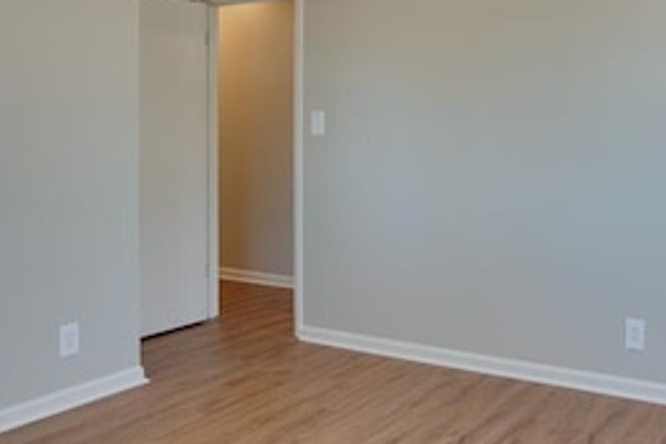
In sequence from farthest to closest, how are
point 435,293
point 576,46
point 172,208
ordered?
1. point 172,208
2. point 435,293
3. point 576,46

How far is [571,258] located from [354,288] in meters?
1.30

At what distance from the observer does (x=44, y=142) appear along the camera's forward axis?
11.3ft

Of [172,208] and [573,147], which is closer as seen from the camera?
[573,147]

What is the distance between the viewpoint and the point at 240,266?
6196mm

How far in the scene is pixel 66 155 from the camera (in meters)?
3.52

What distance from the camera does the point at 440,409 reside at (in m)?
3.34

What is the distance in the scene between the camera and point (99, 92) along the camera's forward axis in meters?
3.61

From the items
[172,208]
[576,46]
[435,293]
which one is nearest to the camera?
[576,46]

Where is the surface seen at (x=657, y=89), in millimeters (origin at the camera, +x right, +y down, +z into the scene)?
(1428, -579, 3056)

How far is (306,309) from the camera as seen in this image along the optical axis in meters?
4.49

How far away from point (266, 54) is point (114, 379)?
111 inches

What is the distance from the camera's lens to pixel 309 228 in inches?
174

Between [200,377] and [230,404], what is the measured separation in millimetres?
454

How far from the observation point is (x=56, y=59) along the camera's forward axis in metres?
3.44

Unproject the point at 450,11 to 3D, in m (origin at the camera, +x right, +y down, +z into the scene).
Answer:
(0.60, -1.07, 3.69)

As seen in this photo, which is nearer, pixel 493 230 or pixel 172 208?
pixel 493 230

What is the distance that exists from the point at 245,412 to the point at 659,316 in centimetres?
185

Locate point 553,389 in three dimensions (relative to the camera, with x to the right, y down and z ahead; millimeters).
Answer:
(1050, 790, 3489)

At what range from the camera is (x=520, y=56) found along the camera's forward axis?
3.47m

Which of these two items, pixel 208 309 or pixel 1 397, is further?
pixel 208 309

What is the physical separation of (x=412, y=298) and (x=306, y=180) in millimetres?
932

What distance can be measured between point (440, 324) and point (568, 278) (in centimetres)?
78
